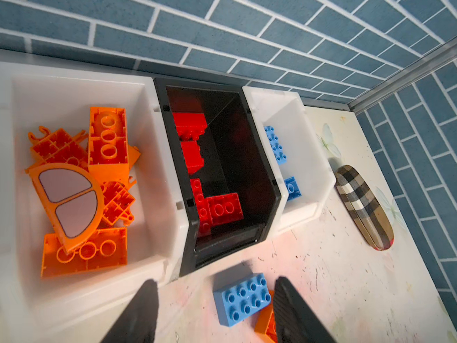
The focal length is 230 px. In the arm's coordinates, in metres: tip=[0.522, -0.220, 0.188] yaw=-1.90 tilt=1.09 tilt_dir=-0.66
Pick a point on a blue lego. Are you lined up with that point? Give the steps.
Blue lego: at (240, 298)
Going straight down, the gripper lands at: (132, 288)
Offset right in the picture ≈ 0.123 m
Offset up in the picture ≈ -0.009 m
Picture right, in the arm's axes = (cos(yaw), sin(yaw)) = (cos(-1.90), sin(-1.90)) = (-0.323, -0.946)
Picture up, in the arm's axes = (-sin(yaw), cos(yaw)) = (0.946, -0.323)
Move = offset right · picture right + offset up · picture up = 0.123 · (-0.323, -0.946) + (-0.009) · (0.946, -0.323) = (-0.048, -0.113) m
Target = tip + move = (0.522, -0.220) + (-0.048, -0.113) = (0.474, -0.333) m
Distance to move = √((-0.048)² + (-0.113)²) = 0.123 m
Lined up (within 0.02 m)? 0.123 ≥ 0.02, so no
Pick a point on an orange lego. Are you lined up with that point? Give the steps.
Orange lego: at (103, 251)
Going straight down, the gripper lands at: (132, 288)
Offset right in the picture ≈ -0.026 m
Offset up in the picture ≈ 0.026 m
Picture right, in the arm's axes = (cos(yaw), sin(yaw)) = (cos(-1.90), sin(-1.90)) = (-0.323, -0.946)
Picture up, in the arm's axes = (-sin(yaw), cos(yaw)) = (0.946, -0.323)
Move = offset right · picture right + offset up · picture up = -0.026 · (-0.323, -0.946) + 0.026 · (0.946, -0.323) = (0.033, 0.016) m
Target = tip + move = (0.522, -0.220) + (0.033, 0.016) = (0.555, -0.204) m
Distance to move = √(0.033² + 0.016²) = 0.037 m
Lined up (within 0.02 m)? 0.037 ≥ 0.02, so no
